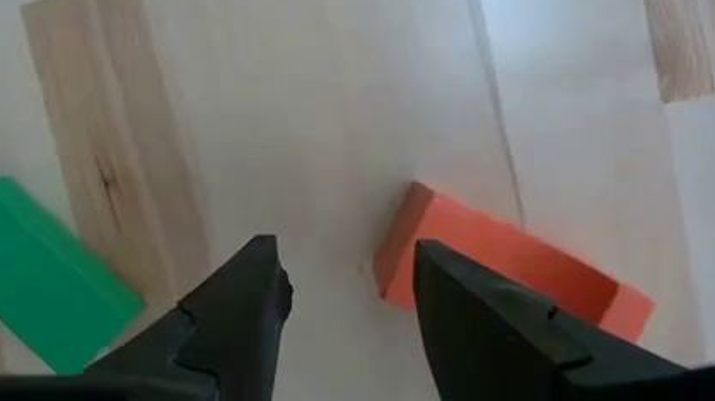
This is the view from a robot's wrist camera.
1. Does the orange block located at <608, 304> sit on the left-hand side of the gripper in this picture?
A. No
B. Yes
A
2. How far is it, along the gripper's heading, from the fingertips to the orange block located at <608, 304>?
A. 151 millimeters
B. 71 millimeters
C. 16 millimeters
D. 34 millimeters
C
